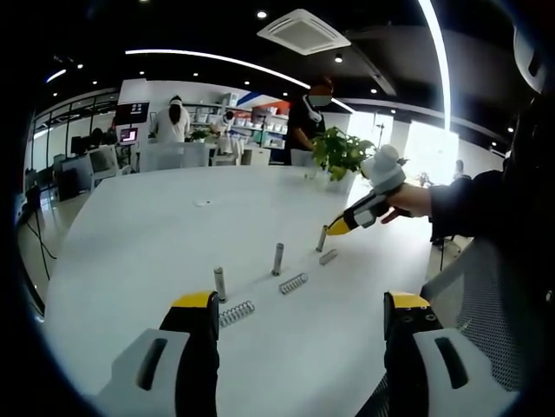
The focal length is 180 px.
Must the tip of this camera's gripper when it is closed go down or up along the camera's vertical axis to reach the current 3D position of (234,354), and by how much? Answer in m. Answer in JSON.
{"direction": "down", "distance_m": 0.098}

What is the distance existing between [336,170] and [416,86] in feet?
13.56

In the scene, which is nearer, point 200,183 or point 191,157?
point 200,183

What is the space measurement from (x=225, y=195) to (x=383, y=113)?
16.573 feet

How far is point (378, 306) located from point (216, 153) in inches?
116.83

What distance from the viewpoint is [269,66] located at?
336.4 cm

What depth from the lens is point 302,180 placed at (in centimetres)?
107.7

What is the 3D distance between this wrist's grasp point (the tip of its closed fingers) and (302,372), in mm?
118

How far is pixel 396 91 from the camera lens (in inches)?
125.06

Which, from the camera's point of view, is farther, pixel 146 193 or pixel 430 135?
pixel 430 135

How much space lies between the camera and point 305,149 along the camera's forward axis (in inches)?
59.13

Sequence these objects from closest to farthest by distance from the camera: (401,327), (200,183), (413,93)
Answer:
(401,327) < (200,183) < (413,93)

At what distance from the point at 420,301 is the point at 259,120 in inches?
171.52

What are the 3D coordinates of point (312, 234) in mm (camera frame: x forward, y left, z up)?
(462, -49, -49)

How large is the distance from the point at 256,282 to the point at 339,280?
0.15m

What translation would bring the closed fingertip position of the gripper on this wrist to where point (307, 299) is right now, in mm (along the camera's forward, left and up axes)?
(143, -18, -70)

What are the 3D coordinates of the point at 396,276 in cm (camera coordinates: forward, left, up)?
(33.5, -22.4, -13.4)

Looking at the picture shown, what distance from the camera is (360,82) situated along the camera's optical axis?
3.41 meters

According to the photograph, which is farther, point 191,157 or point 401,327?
point 191,157

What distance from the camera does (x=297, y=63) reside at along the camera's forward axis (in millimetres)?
3180

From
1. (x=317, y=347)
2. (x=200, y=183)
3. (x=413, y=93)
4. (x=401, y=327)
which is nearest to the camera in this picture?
(x=401, y=327)

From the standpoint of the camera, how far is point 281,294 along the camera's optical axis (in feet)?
0.85

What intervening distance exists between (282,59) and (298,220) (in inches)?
172.26

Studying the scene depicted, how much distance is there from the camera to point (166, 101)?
2.89 m

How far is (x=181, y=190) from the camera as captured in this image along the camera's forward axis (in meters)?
0.60

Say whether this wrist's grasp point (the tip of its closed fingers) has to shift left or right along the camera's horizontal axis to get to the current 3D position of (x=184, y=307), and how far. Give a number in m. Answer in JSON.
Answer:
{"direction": "left", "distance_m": 0.063}

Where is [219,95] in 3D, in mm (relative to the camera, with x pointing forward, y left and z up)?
(3782, 1930, 3133)
